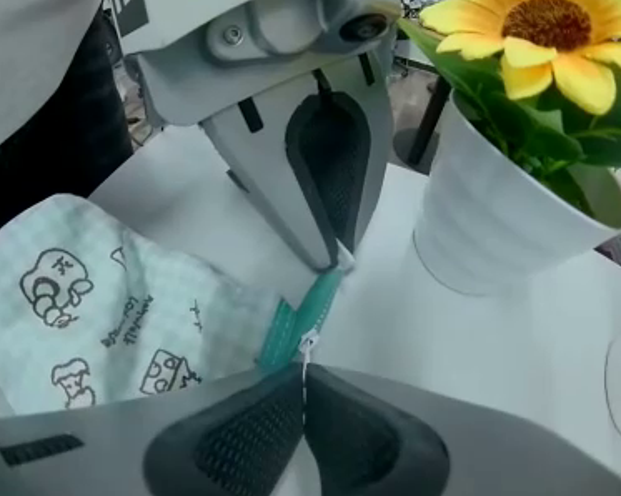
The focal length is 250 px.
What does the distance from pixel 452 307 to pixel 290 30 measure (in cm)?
16.6

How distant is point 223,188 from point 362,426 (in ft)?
0.59

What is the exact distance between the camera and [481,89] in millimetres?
86

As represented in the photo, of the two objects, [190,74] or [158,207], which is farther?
[158,207]

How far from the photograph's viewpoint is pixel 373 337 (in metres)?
0.14

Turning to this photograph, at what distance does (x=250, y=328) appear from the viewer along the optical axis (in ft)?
0.39

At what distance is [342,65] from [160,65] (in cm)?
7.5

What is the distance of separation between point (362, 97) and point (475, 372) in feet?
0.54

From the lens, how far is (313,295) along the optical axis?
0.431 feet

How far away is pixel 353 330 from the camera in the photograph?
13.7cm

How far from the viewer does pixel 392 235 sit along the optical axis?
0.571 ft

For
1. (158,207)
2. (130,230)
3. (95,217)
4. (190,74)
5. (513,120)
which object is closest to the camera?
(190,74)

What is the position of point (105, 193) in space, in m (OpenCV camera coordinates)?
(-0.183, -0.047, 0.185)

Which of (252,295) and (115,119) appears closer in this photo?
(252,295)

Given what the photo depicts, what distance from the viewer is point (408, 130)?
1.50 m

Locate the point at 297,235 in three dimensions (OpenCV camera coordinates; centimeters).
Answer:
(-0.6, -0.6, 11.9)

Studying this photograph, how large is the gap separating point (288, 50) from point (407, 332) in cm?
14.6

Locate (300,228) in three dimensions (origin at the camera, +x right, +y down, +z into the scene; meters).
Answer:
(-0.005, -0.009, 0.118)

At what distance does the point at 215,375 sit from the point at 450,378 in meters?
0.12

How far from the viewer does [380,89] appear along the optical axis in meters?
0.11

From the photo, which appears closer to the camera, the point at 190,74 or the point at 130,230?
the point at 190,74

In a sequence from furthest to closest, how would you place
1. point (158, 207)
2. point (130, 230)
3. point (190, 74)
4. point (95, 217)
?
point (158, 207) → point (130, 230) → point (95, 217) → point (190, 74)

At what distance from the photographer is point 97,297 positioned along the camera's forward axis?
0.329 ft
